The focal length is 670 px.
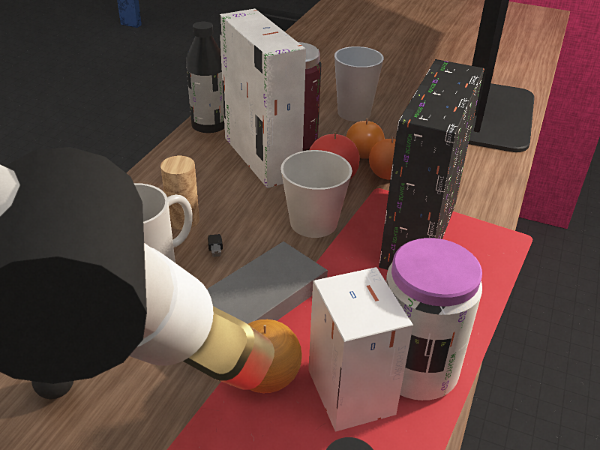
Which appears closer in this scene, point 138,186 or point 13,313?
point 13,313

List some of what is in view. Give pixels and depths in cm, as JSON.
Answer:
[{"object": "box", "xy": [358, 347], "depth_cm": 57.7}, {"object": "cup", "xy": [315, 203], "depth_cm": 83.3}, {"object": "plug", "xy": [215, 244], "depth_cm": 84.6}, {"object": "bottle", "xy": [205, 80], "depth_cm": 102.6}]

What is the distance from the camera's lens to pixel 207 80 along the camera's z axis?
102.7 cm

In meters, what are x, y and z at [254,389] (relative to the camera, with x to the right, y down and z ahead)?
(-0.045, 0.162, 0.655)

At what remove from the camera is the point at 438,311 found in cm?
59.5

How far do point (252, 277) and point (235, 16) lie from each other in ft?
1.289

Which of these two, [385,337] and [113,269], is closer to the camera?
[113,269]

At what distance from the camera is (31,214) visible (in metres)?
0.316

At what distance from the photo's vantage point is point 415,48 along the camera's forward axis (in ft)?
4.498

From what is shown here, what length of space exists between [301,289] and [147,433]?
0.233 m

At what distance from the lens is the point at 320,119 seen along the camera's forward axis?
3.701 ft

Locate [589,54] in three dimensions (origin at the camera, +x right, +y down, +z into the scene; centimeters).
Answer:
(78.9, -46.6, 181.8)

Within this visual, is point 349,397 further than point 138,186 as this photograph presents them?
No

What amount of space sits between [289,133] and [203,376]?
37.8 centimetres

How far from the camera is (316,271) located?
78.9 centimetres

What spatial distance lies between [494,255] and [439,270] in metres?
0.277

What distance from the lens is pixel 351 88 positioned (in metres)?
1.082

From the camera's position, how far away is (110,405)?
665 mm
